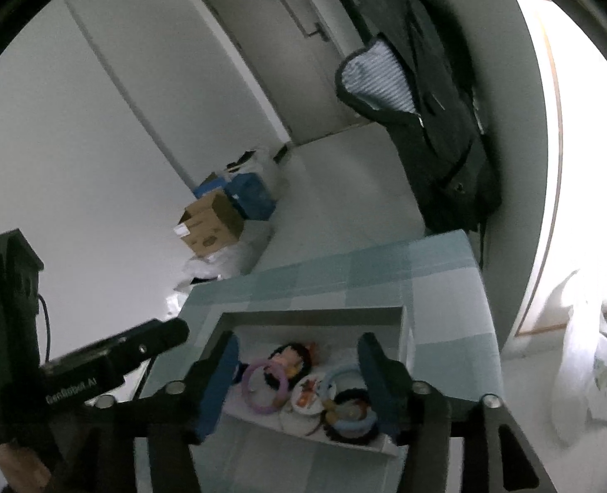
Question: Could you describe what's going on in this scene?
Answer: A gripper with two blue-tipped fingers is poised over a shallow, pale open box holding rings and other small items, set on a checked cloth. Behind it, the tilted view shows a pale floor with boxes and bags piled by a wall, a closed door, and a large dark item with a striped lining hanging at the right.

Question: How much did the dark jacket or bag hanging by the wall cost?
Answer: I can't tell its price from a photo.

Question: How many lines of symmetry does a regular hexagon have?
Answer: A regular hexagon has six lines of symmetry.

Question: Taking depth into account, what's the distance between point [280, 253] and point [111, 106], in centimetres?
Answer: 118.6 cm

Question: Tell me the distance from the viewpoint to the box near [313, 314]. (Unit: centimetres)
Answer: 20.1 cm

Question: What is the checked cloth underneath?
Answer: The shallow open box of small items.

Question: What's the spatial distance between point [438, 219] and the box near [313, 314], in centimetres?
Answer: 35.7 cm

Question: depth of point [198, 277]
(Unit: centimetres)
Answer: 120.2 cm

